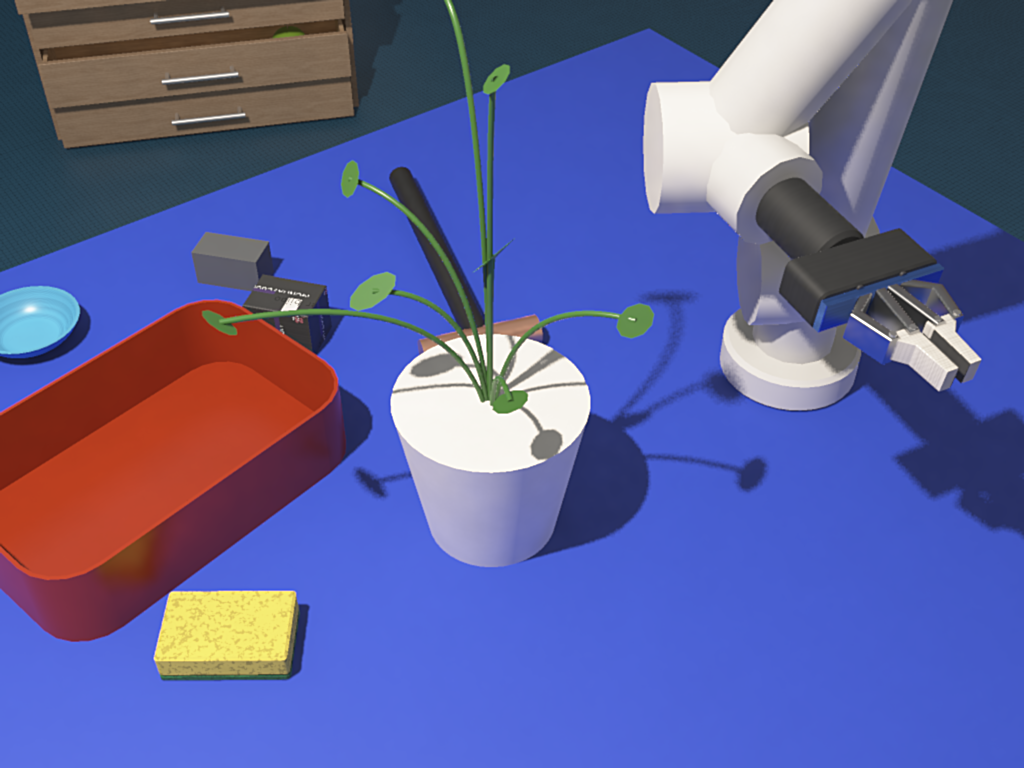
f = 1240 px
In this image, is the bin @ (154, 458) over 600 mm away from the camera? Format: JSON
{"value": true}
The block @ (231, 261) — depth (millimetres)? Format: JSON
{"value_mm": 1173}
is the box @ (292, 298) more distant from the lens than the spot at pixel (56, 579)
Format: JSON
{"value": true}
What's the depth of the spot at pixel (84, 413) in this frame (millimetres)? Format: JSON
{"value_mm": 1032}
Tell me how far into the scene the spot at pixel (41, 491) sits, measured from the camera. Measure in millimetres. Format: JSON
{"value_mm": 1000}
